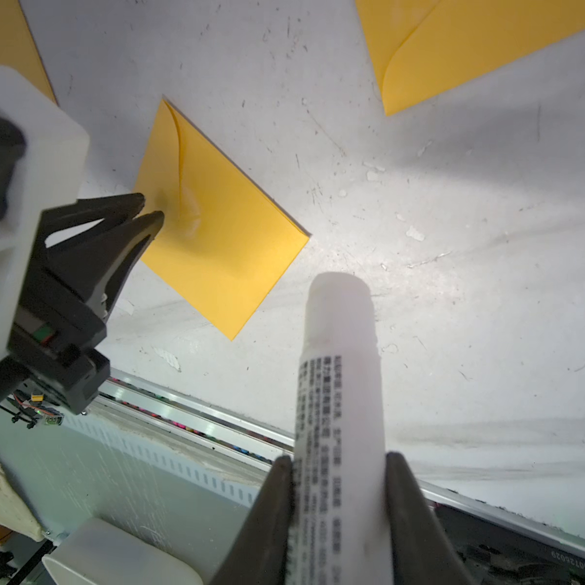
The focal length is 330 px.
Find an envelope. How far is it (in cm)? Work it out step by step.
Location: (223, 226)
Edges: (140, 167), (270, 290)
Size in pixels = sqrt((270 - 140)^2 + (290 - 167)^2) = 179 px
Physical size: about 11.0 cm
Distance from the camera = focal length * physical size / size in pixels = 330 * 11.0 / 179 = 20.3 cm
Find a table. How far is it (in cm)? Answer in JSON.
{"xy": [582, 304], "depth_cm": 16.4}
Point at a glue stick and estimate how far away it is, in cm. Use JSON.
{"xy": [340, 355], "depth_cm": 9.0}
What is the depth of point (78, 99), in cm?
20.3
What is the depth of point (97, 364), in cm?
15.1
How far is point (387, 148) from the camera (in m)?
0.160
